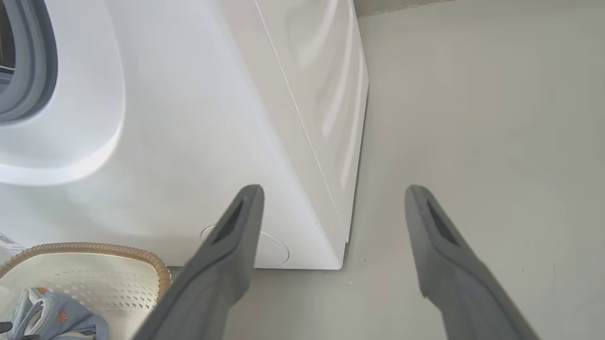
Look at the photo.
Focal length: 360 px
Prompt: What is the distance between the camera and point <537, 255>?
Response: 15.1 in

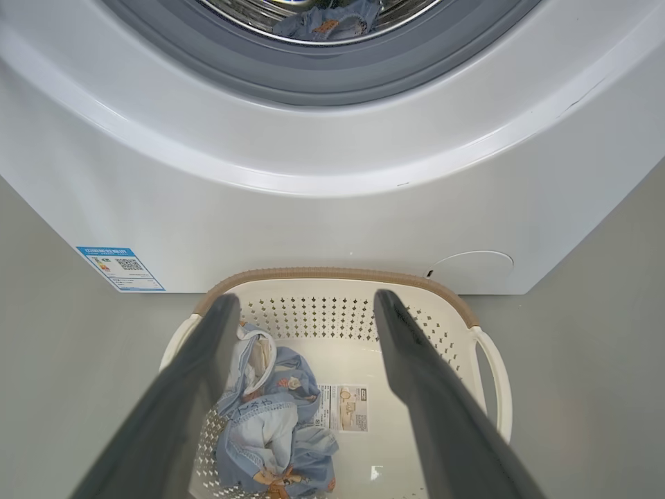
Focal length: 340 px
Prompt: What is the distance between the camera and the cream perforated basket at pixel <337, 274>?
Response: 14.2 in

